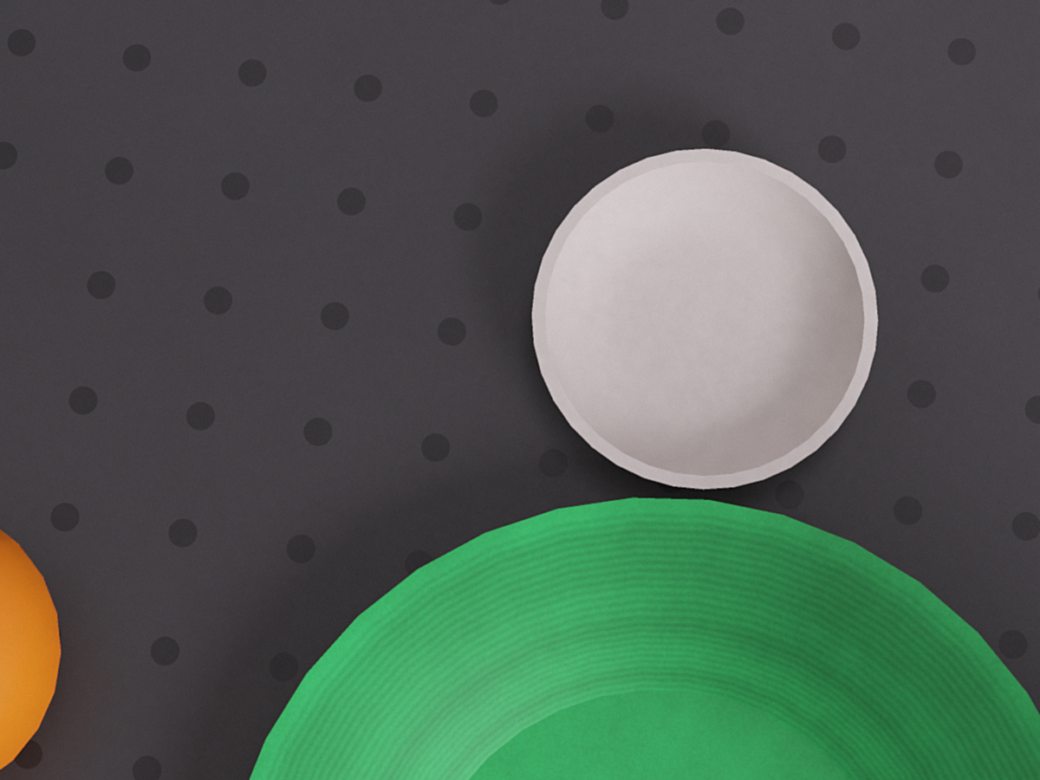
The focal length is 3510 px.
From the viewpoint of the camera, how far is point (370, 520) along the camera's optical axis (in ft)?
2.663

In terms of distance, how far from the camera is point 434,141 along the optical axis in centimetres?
82.6

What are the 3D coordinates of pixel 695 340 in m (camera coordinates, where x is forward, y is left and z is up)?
(0.814, -0.041, 0.012)

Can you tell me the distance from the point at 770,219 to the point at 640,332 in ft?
0.131

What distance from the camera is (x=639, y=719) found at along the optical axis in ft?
2.625

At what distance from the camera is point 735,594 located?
2.612ft

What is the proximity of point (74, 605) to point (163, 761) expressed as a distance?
42 mm

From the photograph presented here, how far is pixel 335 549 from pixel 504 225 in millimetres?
86

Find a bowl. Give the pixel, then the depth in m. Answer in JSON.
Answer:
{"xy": [705, 319], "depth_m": 0.815}

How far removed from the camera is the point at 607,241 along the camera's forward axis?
814 mm

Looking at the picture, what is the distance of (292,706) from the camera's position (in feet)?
2.581

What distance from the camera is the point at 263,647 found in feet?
2.647

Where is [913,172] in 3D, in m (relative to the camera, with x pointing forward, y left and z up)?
(0.825, -0.092, 0.051)

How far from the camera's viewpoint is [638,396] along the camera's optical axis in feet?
2.664

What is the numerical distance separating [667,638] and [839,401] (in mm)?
66
